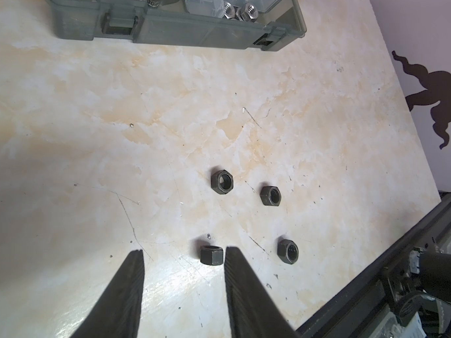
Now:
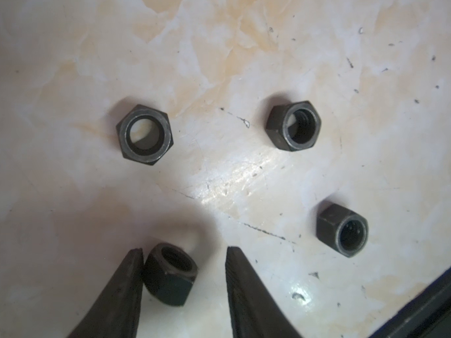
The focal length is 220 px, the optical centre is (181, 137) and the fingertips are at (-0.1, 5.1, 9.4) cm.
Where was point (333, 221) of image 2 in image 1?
[285, 243]
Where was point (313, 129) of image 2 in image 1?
[278, 198]
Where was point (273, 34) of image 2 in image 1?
[264, 158]
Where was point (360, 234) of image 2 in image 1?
[295, 253]
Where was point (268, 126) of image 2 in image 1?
[261, 193]
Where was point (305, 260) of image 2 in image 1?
[272, 266]
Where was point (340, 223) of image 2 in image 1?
[288, 244]
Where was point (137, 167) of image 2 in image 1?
[215, 195]
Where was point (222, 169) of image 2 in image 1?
[243, 207]
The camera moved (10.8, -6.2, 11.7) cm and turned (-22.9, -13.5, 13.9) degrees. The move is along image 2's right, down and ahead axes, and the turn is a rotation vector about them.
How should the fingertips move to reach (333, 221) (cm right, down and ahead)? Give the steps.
Same point in image 1: (285, 243)
Lens distortion: small
Without the rotation = (285, 243) rotated by (22.9, 13.5, -13.9) degrees = (359, 121)
Disparity in y = 121 - 221 = -100 px
Pixels from centre = 121 - 137 = -16 px
Depth = (focal length * move down - pixels from centre * move ahead) / disparity = (220 * (-6.2) - (-16) * 11.7) / (-100) = (-1364 - (-187.2)) / (-100) = -1176.8 / (-100) = 11.8 cm
Right of the camera ≈ 8.2 cm
Down from the camera ≈ 4.2 cm
Offset = (right, down, depth) - fingertips = (8.2, 4.2, 11.8) - (-0.1, 5.1, 9.4) = (8.3, -0.9, 2.4) cm
Between the fingers? no
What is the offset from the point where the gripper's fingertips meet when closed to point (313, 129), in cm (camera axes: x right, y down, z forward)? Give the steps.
Same point in image 1: (278, 198)
Lens distortion: small, but non-square pixels can throw off triangulation
Estimated depth ≈ 10.2 cm
Right of the camera = (x - centre x) * depth / focal length = (313 - 181) * 10.2 / 220 = 6.1 cm
Down from the camera = (y - centre y) * depth / focal length = (129 - 137) * 10.2 / 220 = -0.4 cm
Offset = (right, down, depth) - fingertips = (6.1, -0.4, 10.2) - (-0.1, 5.1, 9.4) = (6.2, -5.5, 0.8) cm
Between the fingers? no
